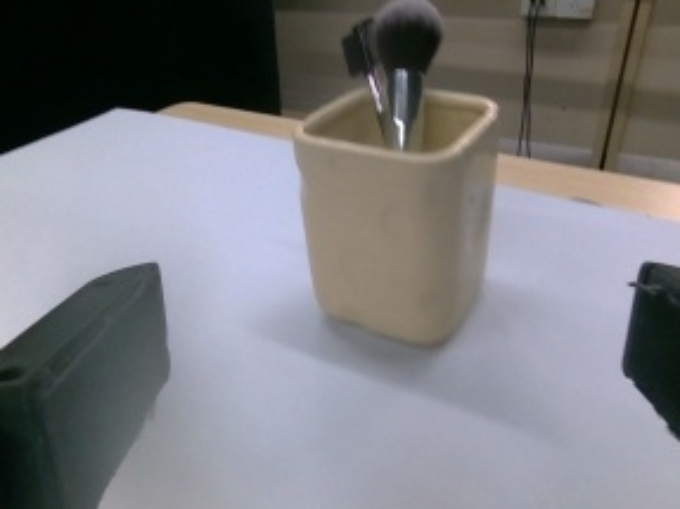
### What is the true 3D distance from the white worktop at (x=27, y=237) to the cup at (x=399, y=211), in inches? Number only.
12.5

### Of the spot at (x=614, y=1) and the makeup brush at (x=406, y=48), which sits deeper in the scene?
spot at (x=614, y=1)

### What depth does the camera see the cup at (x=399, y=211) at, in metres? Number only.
0.218

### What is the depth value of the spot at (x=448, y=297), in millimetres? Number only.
247

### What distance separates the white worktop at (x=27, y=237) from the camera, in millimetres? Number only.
396

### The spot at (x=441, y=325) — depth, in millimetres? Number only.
256

